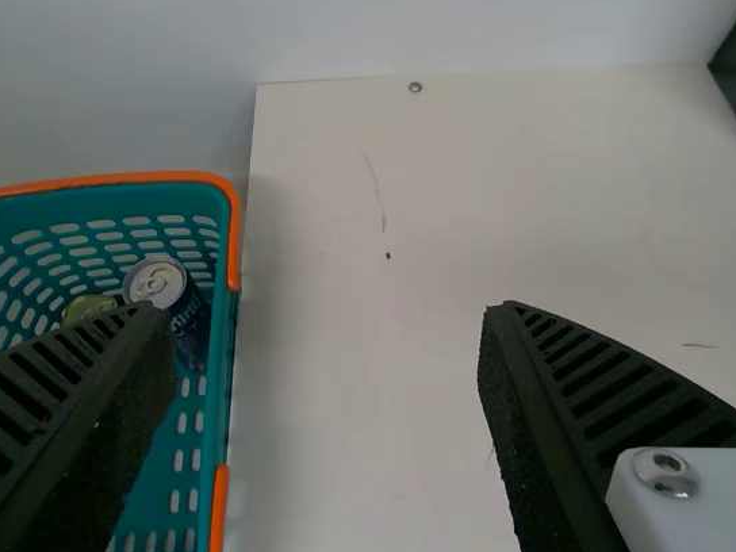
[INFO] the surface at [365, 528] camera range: 365 mm.
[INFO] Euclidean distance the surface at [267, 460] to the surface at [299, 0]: 406 mm.
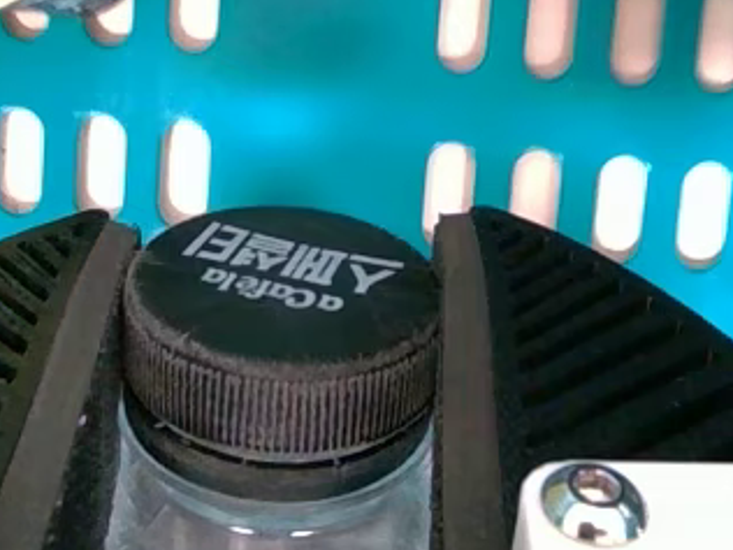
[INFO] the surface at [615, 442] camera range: 85 mm.
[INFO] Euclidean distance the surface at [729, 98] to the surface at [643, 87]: 18 mm.
